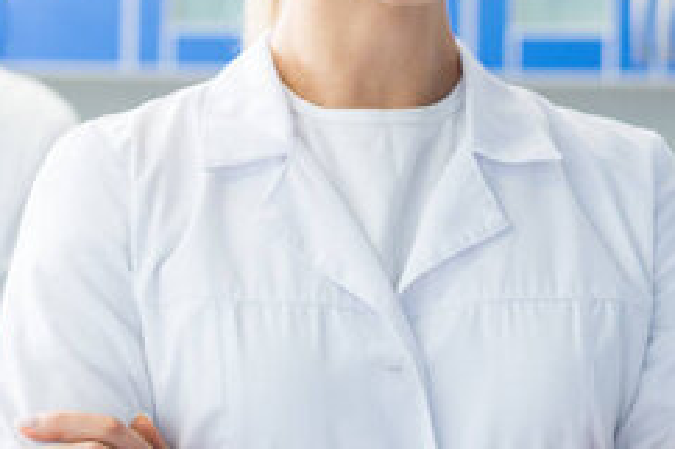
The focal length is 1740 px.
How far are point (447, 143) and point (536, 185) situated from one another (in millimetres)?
81

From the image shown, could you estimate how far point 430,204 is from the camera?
141 centimetres

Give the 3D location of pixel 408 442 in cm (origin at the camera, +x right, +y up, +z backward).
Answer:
(5, -17, -135)

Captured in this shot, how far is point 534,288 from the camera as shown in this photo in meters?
1.40

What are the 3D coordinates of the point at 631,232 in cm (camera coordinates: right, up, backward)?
(24, -1, -145)

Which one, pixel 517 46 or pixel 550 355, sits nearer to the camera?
pixel 550 355

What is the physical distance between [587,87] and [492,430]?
227 centimetres

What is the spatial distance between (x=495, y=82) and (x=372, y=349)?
0.29 metres

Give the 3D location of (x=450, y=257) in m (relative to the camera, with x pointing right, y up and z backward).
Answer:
(0.09, -0.03, -1.40)

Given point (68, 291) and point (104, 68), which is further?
point (104, 68)

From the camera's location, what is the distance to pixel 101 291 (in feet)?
4.50

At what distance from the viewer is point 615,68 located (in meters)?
3.09

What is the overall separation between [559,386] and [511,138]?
0.22 m

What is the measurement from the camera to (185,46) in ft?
11.1

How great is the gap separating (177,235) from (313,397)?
17cm

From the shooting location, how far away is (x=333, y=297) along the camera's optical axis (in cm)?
137

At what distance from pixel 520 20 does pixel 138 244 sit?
6.12 feet

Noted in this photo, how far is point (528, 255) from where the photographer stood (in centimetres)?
141

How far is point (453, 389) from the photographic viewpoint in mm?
1363

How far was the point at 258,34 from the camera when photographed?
1.61 meters
